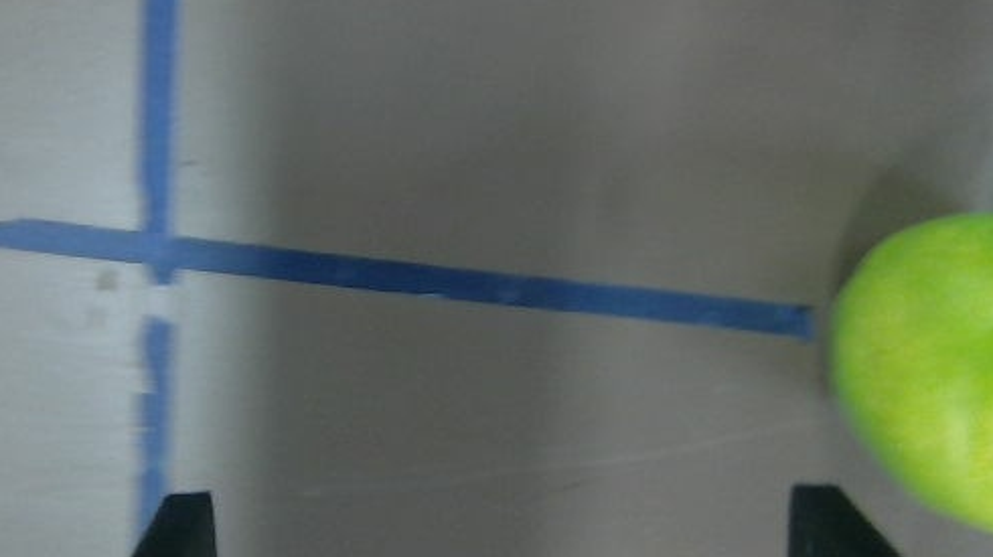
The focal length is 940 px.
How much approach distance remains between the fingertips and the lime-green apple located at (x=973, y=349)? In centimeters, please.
8.5 centimeters
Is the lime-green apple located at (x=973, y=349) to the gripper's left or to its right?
right
